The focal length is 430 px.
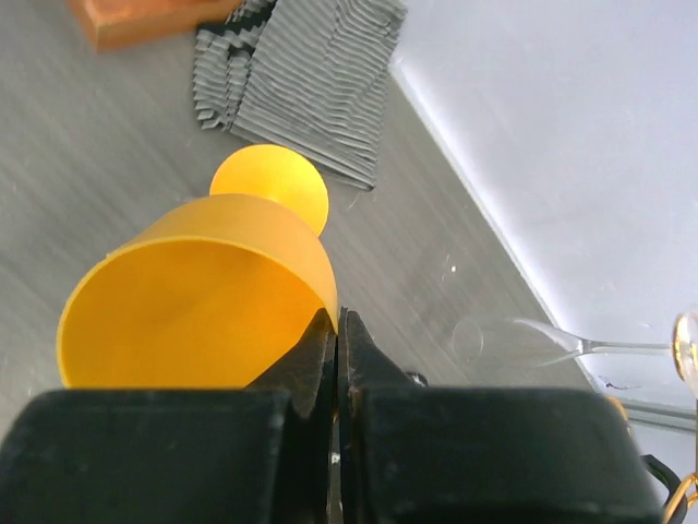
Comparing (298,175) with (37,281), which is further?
(37,281)

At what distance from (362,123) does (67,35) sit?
304 mm

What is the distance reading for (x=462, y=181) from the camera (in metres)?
0.619

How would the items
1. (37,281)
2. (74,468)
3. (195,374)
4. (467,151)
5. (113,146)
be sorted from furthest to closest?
(467,151) > (113,146) > (37,281) > (195,374) > (74,468)

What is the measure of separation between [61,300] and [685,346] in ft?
1.579

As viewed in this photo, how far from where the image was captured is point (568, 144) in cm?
51.5

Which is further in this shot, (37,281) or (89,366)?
(37,281)

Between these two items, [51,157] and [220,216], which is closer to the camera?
[220,216]

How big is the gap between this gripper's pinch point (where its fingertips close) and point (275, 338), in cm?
4.3

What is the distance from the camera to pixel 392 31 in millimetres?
541

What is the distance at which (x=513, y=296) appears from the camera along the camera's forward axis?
2.144ft

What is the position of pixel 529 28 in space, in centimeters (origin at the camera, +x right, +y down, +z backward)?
(20.1, -25.7, -45.8)

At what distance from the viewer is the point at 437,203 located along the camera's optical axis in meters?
0.588

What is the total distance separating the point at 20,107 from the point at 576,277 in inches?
27.54

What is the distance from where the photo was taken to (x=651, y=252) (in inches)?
21.29

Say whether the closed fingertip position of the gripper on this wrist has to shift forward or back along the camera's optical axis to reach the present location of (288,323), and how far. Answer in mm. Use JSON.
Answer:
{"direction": "forward", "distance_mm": 31}

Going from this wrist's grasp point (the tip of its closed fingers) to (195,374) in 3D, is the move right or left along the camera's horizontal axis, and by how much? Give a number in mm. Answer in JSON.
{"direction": "left", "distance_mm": 55}

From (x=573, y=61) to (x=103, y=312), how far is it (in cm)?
50.9

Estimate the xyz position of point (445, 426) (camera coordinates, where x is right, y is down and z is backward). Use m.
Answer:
(0.008, 0.012, -0.033)

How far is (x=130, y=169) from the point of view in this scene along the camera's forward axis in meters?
0.386

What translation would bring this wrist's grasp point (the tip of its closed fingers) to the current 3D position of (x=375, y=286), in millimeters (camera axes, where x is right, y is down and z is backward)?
(41, 6, -368)

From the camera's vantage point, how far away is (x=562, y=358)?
389 mm

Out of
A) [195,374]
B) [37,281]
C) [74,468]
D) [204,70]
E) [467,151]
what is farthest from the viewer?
[467,151]

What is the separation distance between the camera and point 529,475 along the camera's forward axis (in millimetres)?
30

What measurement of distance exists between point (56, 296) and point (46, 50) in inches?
8.23

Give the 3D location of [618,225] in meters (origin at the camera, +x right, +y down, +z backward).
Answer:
(0.354, -0.053, -0.544)

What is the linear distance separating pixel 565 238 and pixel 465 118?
0.223 metres
